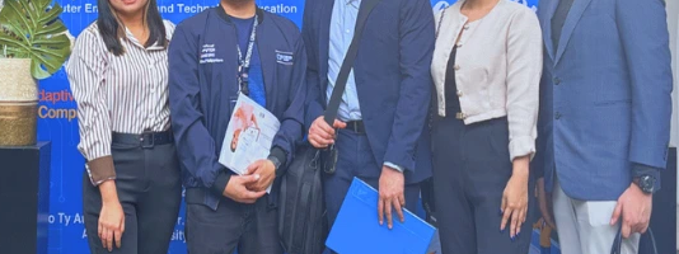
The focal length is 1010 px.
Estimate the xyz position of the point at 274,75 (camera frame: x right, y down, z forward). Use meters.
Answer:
(-0.23, -0.18, 3.58)

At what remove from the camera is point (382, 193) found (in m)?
3.53

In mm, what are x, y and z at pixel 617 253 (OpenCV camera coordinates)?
(906, 412, 3346)

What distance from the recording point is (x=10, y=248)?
11.9 feet

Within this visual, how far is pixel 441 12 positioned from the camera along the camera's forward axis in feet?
12.3

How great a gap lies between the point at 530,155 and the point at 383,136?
0.51m

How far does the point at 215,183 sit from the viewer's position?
11.4ft

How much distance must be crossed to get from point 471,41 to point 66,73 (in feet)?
5.13

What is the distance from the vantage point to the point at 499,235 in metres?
3.50

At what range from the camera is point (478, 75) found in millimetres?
3473

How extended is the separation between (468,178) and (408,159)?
21 cm

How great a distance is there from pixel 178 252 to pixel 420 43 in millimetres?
1444

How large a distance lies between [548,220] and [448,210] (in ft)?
1.21

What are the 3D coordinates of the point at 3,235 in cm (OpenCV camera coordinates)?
(-121, 39, 361)

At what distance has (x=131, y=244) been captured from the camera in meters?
3.57

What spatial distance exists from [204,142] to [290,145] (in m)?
0.30

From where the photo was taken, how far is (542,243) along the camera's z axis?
394cm

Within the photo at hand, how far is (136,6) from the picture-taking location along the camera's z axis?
361 cm
